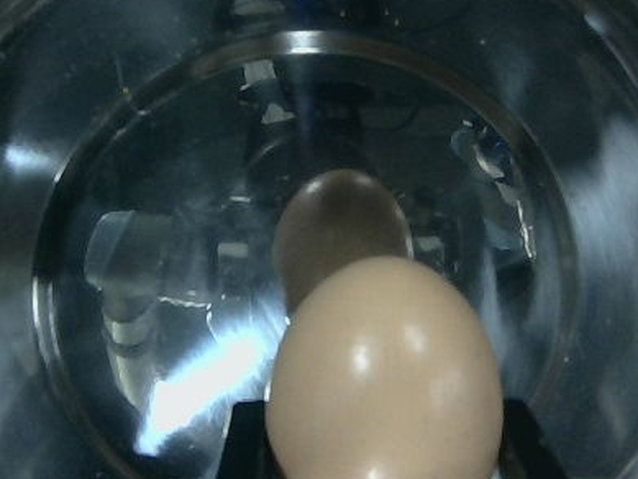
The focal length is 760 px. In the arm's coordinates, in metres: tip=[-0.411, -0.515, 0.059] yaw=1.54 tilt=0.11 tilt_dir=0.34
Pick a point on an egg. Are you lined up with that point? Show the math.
Egg: pixel (384, 409)
Spot straight below the gripper: (376, 447)
Error right in the picture ≈ -0.002 m
Error up in the picture ≈ 0.025 m
Picture right, in the arm's axes = (cos(yaw), sin(yaw)) = (cos(1.54), sin(1.54)) = (0.031, 1.000)
Picture up, in the arm's axes = (-sin(yaw), cos(yaw)) = (-1.000, 0.031)
Move = error right * picture right + error up * picture up = -0.002 * (0.031, 1.000) + 0.025 * (-1.000, 0.031) = (-0.025, -0.001) m
Goal = tip + move = (-0.411, -0.515) + (-0.025, -0.001) = (-0.436, -0.516) m
Distance to move = sqrt((-0.025)^2 + (-0.001)^2) = 0.025 m
Lined up (within 0.02 m)? 0.025 >= 0.02, so no
